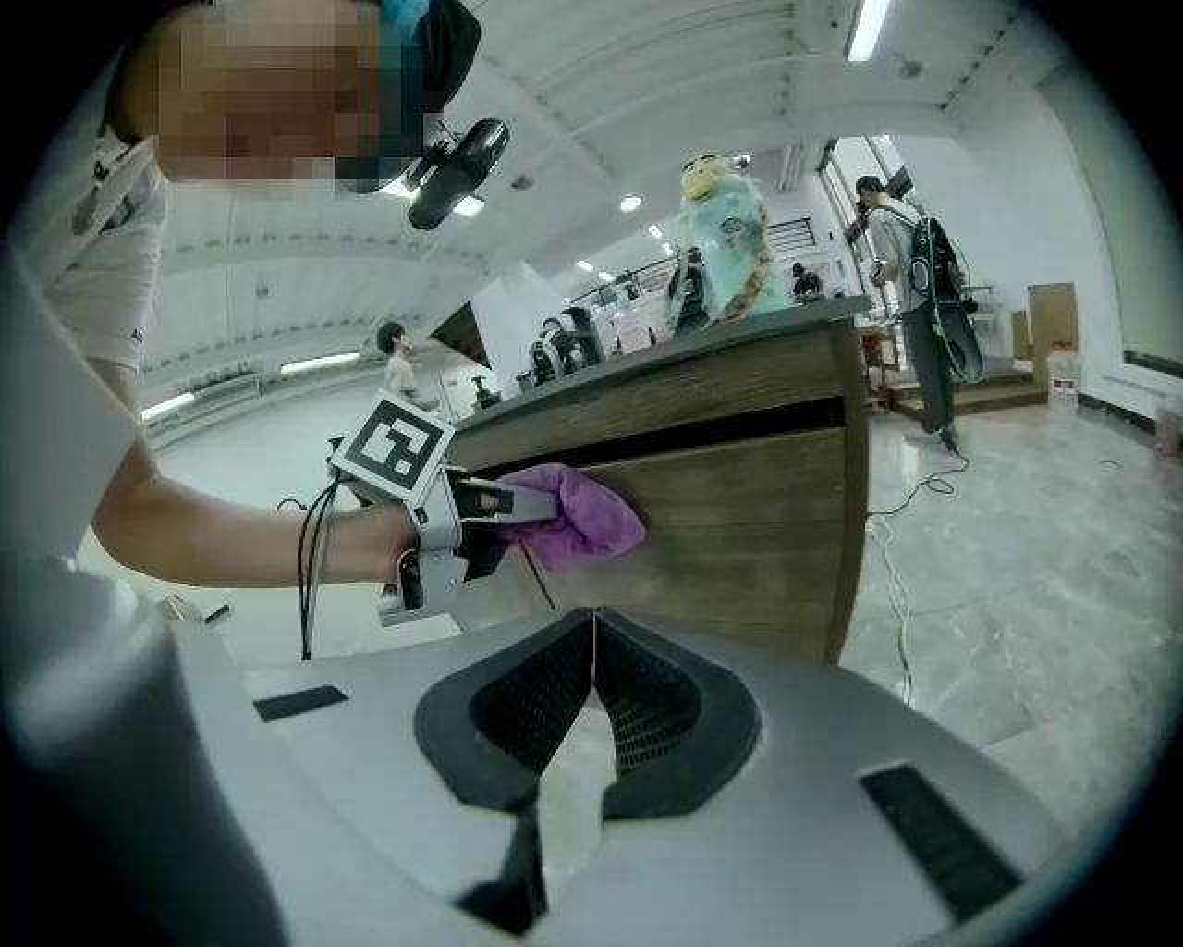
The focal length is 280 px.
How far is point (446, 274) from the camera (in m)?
2.93
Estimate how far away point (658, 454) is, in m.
0.24
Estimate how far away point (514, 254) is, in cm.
279.4
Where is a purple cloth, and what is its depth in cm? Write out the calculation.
Pixel: (597, 524)
Edge pixels: (553, 465), (580, 563)
Size in the image = sqrt((580 - 553)**2 + (563 - 465)**2) = 102 px
Real size ~ 10.5 cm
Depth = focal length * real size / size in the image = 280 * 10.5 / 102 = 28.8 cm
